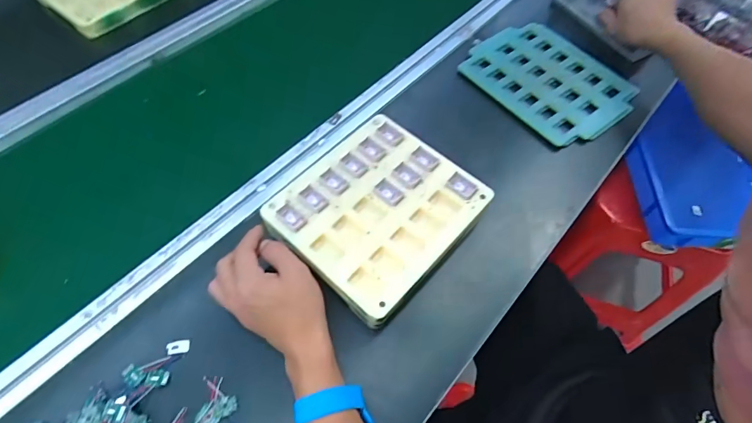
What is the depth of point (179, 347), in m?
0.410
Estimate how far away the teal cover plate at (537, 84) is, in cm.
61.3
